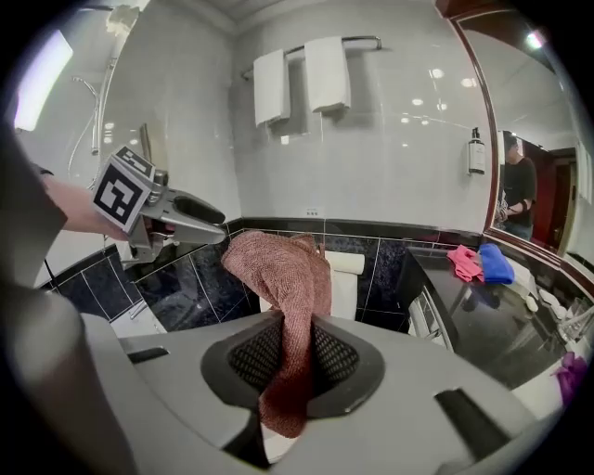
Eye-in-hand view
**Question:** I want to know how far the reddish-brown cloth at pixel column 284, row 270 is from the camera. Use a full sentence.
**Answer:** In this image, the depth of the reddish-brown cloth at pixel column 284, row 270 is roughly 10.1 centimeters.

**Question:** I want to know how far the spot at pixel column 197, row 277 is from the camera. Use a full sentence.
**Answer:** In this image, the depth of the spot at pixel column 197, row 277 is roughly 51.2 centimeters.

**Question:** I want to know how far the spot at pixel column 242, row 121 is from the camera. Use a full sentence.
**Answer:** In this image, the depth of the spot at pixel column 242, row 121 is roughly 52.6 centimeters.

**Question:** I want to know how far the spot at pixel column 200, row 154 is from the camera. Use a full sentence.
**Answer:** In this image, the depth of the spot at pixel column 200, row 154 is roughly 45.9 centimeters.

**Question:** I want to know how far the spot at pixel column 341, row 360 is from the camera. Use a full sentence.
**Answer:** In this image, the depth of the spot at pixel column 341, row 360 is roughly 6.1 centimeters.

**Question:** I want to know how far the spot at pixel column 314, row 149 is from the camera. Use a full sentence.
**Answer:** In this image, the depth of the spot at pixel column 314, row 149 is roughly 48.0 centimeters.

